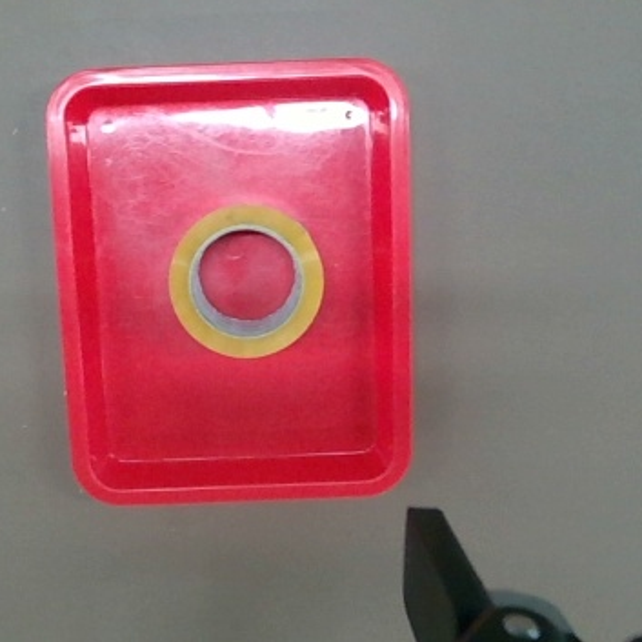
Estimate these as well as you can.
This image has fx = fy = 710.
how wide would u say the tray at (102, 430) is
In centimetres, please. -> Just about 26.6 cm.
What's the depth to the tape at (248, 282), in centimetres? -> It's about 55.7 cm away.
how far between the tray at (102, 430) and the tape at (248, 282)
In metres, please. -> approx 0.166 m
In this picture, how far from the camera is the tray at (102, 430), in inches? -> 22.1 in or so.
